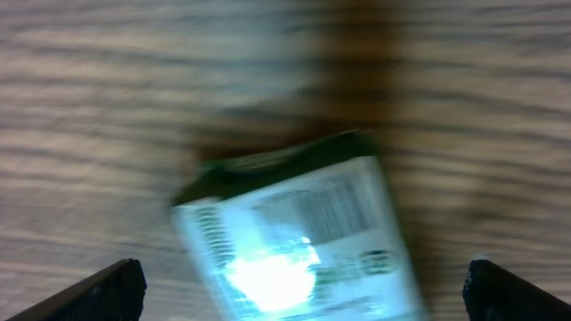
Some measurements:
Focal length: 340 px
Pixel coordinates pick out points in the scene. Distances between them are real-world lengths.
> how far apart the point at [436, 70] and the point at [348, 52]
1.0 inches
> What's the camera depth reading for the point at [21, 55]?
4.0 inches
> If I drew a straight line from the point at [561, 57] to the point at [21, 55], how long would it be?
5.9 inches
